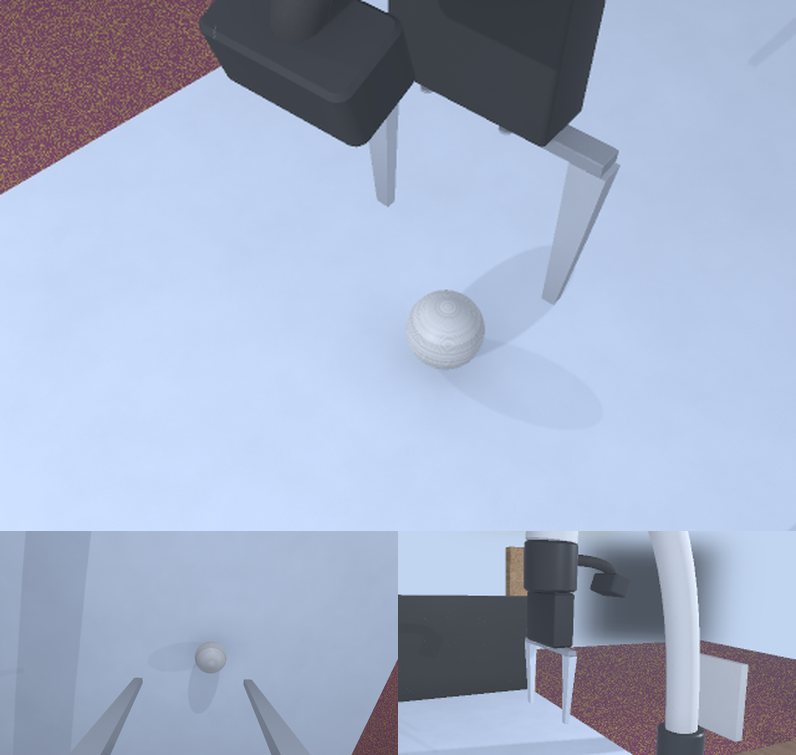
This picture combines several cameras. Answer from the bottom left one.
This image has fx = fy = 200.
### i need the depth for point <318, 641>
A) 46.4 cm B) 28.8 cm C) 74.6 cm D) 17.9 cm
B

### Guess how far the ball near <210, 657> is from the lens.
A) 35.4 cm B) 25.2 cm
B

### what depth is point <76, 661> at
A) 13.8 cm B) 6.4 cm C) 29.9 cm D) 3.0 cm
C

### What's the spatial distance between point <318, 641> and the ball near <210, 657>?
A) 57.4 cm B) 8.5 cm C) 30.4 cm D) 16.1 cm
D

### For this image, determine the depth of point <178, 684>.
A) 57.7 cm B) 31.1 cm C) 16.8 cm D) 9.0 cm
B

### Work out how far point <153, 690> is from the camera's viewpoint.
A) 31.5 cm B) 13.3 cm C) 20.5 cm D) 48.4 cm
A

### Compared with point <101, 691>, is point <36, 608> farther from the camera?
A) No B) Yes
A

